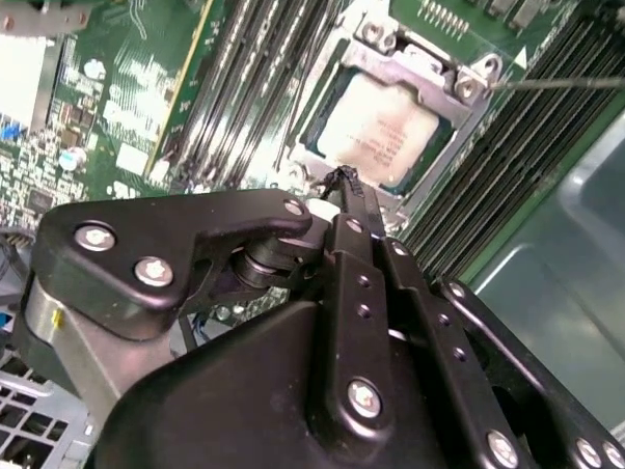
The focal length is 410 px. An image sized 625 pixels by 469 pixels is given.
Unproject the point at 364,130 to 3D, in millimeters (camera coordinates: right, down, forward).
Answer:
(23, -46, 181)

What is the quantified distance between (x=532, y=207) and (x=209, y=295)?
0.17 m

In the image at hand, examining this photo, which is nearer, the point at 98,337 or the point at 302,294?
the point at 98,337

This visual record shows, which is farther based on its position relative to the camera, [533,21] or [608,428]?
[533,21]

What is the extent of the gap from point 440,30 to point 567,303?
0.405ft

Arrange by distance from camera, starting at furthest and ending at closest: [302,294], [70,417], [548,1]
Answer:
[70,417] → [548,1] → [302,294]

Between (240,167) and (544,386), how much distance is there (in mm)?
150

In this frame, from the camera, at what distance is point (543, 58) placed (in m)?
0.17

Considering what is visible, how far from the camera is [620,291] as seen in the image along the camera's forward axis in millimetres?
147

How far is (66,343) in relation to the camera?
2.88 inches

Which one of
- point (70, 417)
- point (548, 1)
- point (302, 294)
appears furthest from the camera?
point (70, 417)

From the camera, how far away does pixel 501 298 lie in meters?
0.20

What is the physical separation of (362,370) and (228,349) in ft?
0.08

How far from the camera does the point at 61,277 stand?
70 millimetres

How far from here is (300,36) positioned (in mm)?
168

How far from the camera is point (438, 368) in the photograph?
0.268 feet

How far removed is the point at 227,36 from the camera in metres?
0.17

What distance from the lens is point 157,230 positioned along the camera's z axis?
0.08 metres

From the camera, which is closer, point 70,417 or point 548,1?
point 548,1

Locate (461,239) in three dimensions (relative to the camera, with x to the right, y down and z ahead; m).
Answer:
(0.077, 0.002, 0.211)

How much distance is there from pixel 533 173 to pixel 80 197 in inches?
8.85

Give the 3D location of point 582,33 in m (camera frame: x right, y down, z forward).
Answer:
(0.109, -0.081, 0.162)

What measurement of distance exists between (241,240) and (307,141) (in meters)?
0.10
